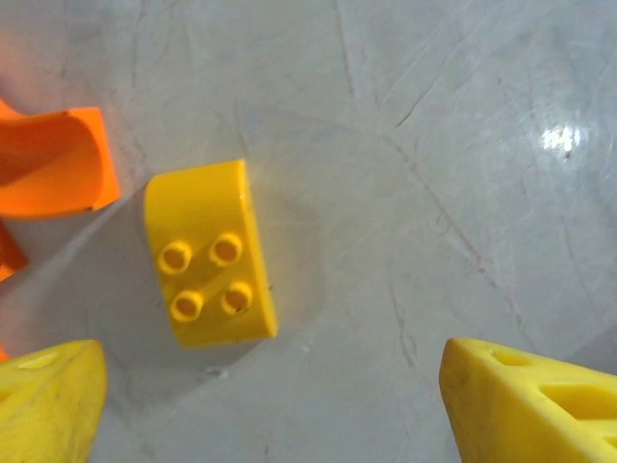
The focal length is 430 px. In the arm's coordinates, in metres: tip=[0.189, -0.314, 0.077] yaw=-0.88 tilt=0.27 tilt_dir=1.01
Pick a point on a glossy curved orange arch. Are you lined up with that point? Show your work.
Glossy curved orange arch: pixel (7, 163)
Going straight down, the gripper lands at: (285, 266)
Error right in the picture: about -0.091 m
Error up in the picture: about 0.038 m
Picture right, in the arm's axes = (cos(yaw), sin(yaw)) = (cos(-0.88), sin(-0.88)) = (0.637, -0.771)
Picture up, in the arm's axes = (-sin(yaw), cos(yaw)) = (0.771, 0.637)
Move = error right * picture right + error up * picture up = -0.091 * (0.637, -0.771) + 0.038 * (0.771, 0.637) = (-0.029, 0.094) m
Goal = tip + move = (0.189, -0.314) + (-0.029, 0.094) = (0.160, -0.220) m
Length of the move = sqrt((-0.029)^2 + 0.094^2) = 0.098 m
Lined up (within 0.02 m)? 0.098 >= 0.02, so no
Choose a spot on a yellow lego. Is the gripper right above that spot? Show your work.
Yellow lego: pixel (200, 220)
Going straight down, the gripper lands at: (285, 266)
Error right in the picture: about -0.025 m
Error up in the picture: about 0.022 m
Picture right, in the arm's axes = (cos(yaw), sin(yaw)) = (cos(-0.88), sin(-0.88)) = (0.637, -0.771)
Picture up, in the arm's axes = (-sin(yaw), cos(yaw)) = (0.771, 0.637)
Move = error right * picture right + error up * picture up = -0.025 * (0.637, -0.771) + 0.022 * (0.771, 0.637) = (0.001, 0.033) m
Goal = tip + move = (0.189, -0.314) + (0.001, 0.033) = (0.190, -0.281) m
Length of the move = sqrt(0.001^2 + 0.033^2) = 0.033 m
Lined up (within 0.02 m)? 0.033 >= 0.02, so no
